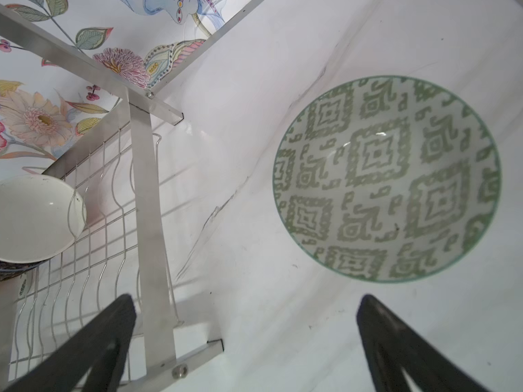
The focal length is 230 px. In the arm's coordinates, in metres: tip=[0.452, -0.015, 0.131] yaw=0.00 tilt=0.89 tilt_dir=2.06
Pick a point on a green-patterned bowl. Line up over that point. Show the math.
Green-patterned bowl: at (387, 167)
Spot straight below the gripper: (316, 281)
Error right in the image: about 0.064 m
Error up in the image: about 0.083 m
Image right, in the arm's axes = (cos(yaw), sin(yaw)) = (cos(0.00), sin(0.00)) = (1.000, 0.000)
Image up, in the arm's axes = (-sin(yaw), cos(yaw)) = (0.000, 1.000)
Move = error right * image right + error up * image up = 0.064 * (1.000, 0.000) + 0.083 * (0.000, 1.000) = (0.064, 0.083) m
New position = tip + move = (0.452, -0.015) + (0.064, 0.083) = (0.516, 0.068) m
Distance to move = sqrt(0.064^2 + 0.083^2) = 0.105 m
Lined up before moving (within 0.02 m)? 0.105 >= 0.02, so no
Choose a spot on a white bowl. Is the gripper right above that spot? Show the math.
White bowl: at (26, 222)
Spot straight below the gripper: (316, 281)
Error right in the image: about -0.358 m
Error up in the image: about 0.056 m
Image right, in the arm's axes = (cos(yaw), sin(yaw)) = (cos(0.00), sin(0.00)) = (1.000, 0.000)
Image up, in the arm's axes = (-sin(yaw), cos(yaw)) = (0.000, 1.000)
Move = error right * image right + error up * image up = -0.358 * (1.000, 0.000) + 0.056 * (0.000, 1.000) = (-0.358, 0.056) m
New position = tip + move = (0.452, -0.015) + (-0.358, 0.056) = (0.094, 0.041) m
Distance to move = sqrt((-0.358)^2 + 0.056^2) = 0.362 m
Lined up (within 0.02 m)? 0.362 >= 0.02, so no
